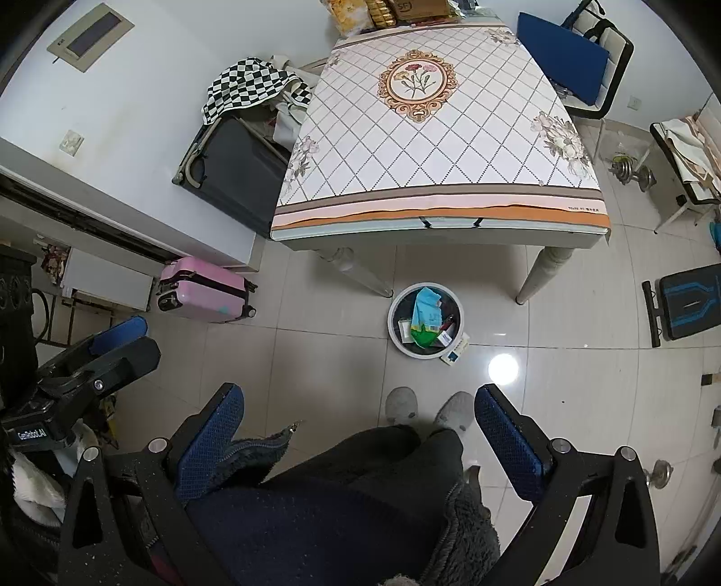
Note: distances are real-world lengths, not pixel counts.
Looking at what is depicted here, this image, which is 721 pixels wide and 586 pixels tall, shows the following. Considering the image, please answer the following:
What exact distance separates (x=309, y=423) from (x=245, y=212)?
112.9 cm

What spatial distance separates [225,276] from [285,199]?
913 mm

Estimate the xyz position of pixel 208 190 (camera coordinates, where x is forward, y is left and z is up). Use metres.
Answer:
(1.099, 0.715, 0.542)

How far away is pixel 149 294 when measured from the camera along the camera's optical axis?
6.812 feet

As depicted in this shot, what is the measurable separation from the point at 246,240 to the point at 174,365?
1.156 meters

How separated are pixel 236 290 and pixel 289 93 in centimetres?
107.2

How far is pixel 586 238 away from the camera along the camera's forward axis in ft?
1.218

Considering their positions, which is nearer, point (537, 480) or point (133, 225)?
point (537, 480)

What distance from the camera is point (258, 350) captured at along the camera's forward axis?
146.0 centimetres

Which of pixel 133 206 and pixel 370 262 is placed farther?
pixel 370 262

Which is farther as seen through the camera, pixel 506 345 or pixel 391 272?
pixel 391 272

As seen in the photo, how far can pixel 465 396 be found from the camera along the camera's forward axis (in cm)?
100.6

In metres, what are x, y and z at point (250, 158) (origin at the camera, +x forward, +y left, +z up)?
(1.211, 0.558, 0.753)

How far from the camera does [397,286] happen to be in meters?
1.249

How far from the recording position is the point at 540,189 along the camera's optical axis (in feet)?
1.300

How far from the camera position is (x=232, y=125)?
3.444 feet

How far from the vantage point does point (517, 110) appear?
44.1cm

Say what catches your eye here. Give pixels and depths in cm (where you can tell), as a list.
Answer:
- round white-rimmed trash bin (392, 320): 95.7 cm
- small white-and-blue packet (455, 354)
- blue-green packet (426, 310): 91.1 cm
